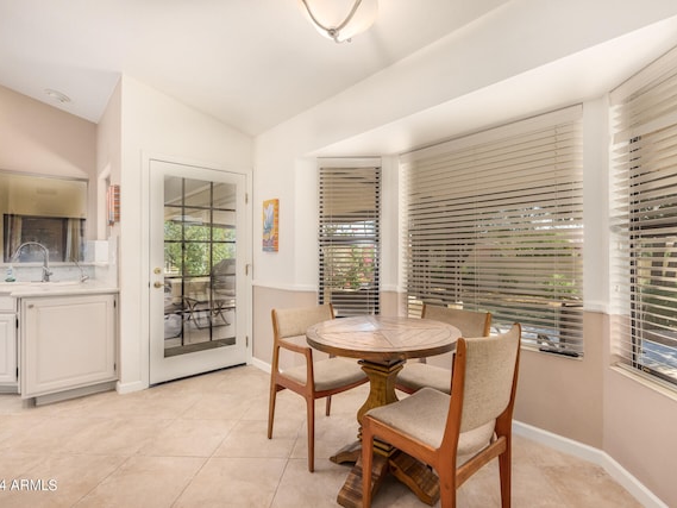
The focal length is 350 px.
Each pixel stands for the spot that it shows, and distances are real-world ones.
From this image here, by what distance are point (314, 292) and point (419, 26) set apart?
2254mm

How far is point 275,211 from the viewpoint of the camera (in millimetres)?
3499

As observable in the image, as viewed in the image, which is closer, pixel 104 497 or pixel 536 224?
pixel 104 497

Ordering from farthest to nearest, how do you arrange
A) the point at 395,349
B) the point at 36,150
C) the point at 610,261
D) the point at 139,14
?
the point at 36,150 > the point at 139,14 > the point at 610,261 > the point at 395,349

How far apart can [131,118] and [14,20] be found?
868 mm

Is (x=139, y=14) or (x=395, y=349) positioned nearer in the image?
(x=395, y=349)

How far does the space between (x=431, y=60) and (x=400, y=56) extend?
251 mm

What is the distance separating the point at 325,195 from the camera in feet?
10.9

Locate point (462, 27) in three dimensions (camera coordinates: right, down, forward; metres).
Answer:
(0.72, -1.31, 1.97)

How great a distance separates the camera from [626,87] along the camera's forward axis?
174 centimetres

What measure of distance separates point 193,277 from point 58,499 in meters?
1.93

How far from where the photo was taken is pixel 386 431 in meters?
1.45

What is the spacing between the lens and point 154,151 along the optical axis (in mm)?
3228

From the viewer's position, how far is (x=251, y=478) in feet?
6.14

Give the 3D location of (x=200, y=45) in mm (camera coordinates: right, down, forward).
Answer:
(-984, -1496, 2531)

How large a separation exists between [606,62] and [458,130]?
1.01 metres

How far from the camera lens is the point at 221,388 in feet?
10.4

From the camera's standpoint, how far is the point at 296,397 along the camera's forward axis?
9.56ft

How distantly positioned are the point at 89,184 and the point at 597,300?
4937 millimetres

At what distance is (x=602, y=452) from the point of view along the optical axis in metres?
1.90

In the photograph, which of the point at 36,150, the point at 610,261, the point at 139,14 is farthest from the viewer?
the point at 36,150

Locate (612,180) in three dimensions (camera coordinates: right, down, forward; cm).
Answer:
(156, -42, 189)

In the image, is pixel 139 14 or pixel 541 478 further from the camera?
pixel 139 14
